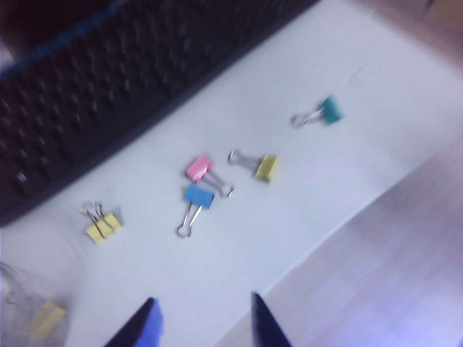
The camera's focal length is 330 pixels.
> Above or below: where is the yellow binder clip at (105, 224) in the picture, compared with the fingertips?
above
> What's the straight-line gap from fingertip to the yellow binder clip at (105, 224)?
227 millimeters
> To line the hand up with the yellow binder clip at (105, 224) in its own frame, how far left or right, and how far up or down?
left 111 millimeters; down 103 millimeters
